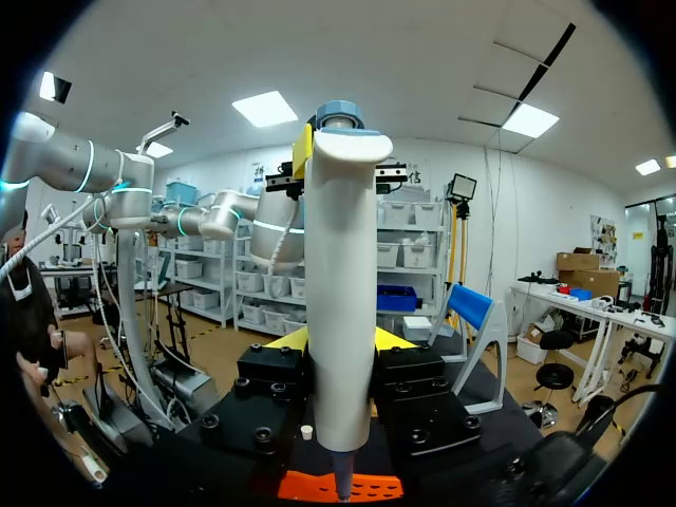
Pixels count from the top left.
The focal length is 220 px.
**Question:** Find the distance between the surface at 224,358 and the camera.
**Answer:** Approximately 1.74 m.

**Question:** How far is the surface at 392,283 away from the surface at 416,66?
**Answer:** I'd say 2.37 m.

**Question:** Distance of the surface at 205,262 from the lens?
**Answer:** The surface at 205,262 sits about 3.17 m away.

**Question:** Give me the depth of the surface at 270,137.
**Answer:** 2.83 m.

**Question:** need distance the surface at 464,165 to the surface at 240,280
**Answer:** Around 3.21 m.

